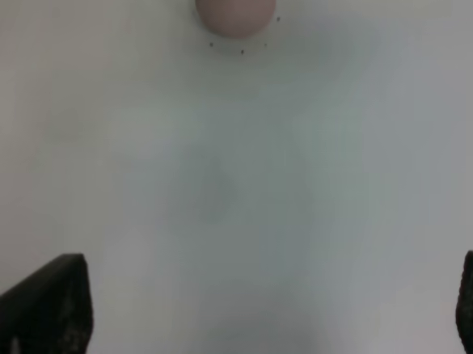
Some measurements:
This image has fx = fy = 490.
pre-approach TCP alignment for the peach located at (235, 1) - left: 1.3 cm / up: 3.9 cm
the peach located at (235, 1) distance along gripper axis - 31.7 cm
